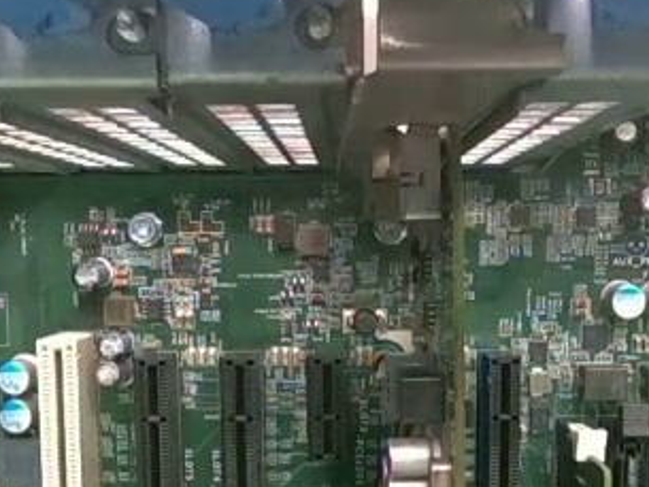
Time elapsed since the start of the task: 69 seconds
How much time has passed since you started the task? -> 69 seconds have passed since I started the task.
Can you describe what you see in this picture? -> I see a green circuit board inside a computer or server, with several expansion slots, small capacitors and chips, and a metal frame with bright slatted openings along the top.
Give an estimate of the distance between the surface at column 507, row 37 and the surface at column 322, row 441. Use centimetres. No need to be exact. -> 12
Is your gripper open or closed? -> I can't tell, because no gripper is clearly visible in the picture.
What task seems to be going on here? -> Inspecting or servicing computer hardware.
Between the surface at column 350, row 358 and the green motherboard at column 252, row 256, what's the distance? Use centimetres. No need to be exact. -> 3
